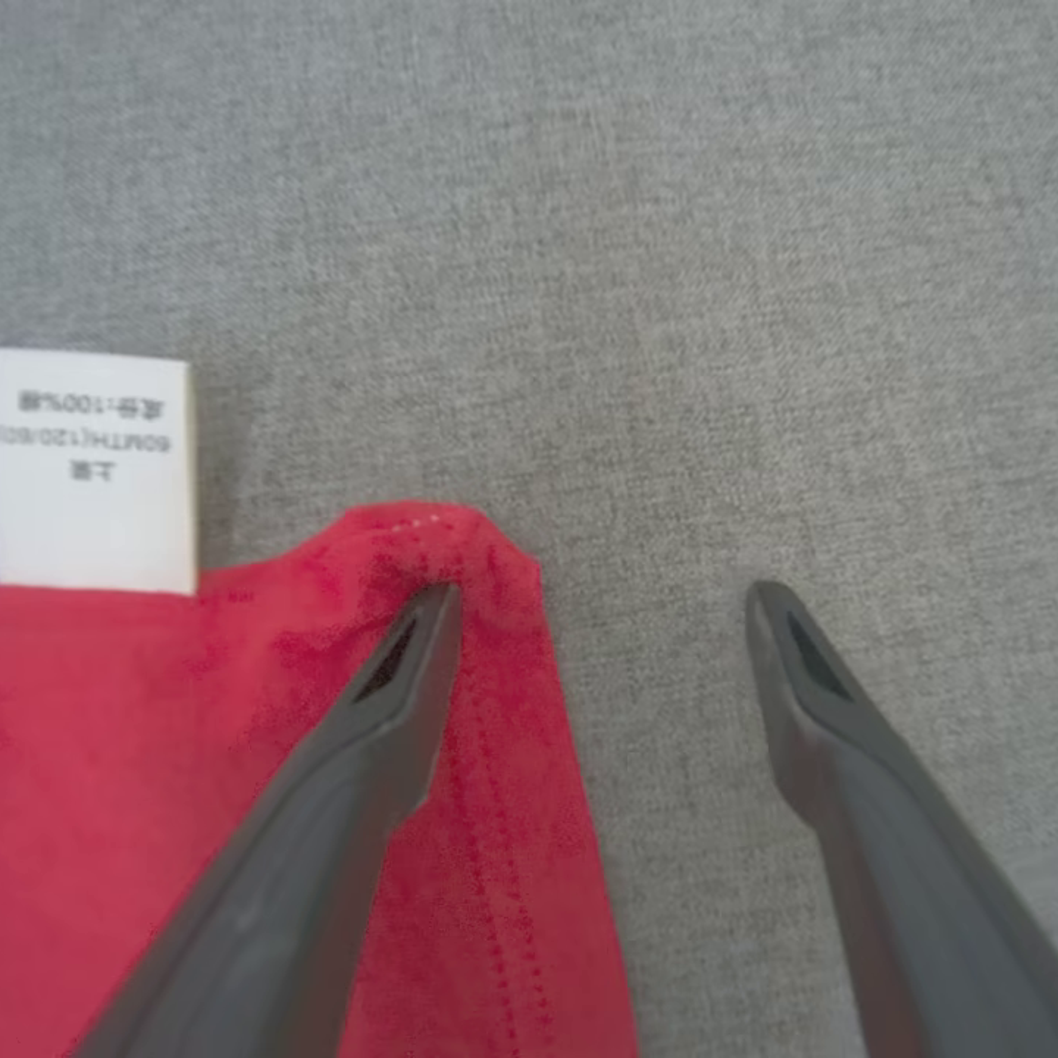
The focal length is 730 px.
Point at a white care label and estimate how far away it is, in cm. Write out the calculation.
Location: (88, 409)
Edge pixels: (87, 588), (96, 353)
Span in pixels = sqrt((96 - 87)^2 + (588 - 353)^2) = 235 px
Physical span ≈ 3.3 cm
Distance from the camera = focal length * physical span / span in pixels = 730 * 3.3 / 235 = 10.3 cm
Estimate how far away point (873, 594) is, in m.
0.108
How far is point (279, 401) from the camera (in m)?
0.112
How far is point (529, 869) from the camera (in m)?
0.102
